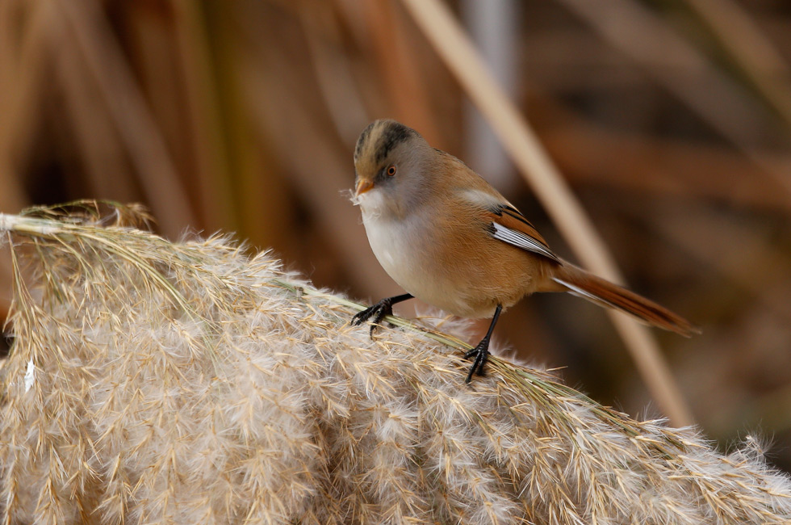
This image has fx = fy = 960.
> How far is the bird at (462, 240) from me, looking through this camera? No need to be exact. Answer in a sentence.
From the lens, the bird at (462, 240) is about 35 centimetres away.
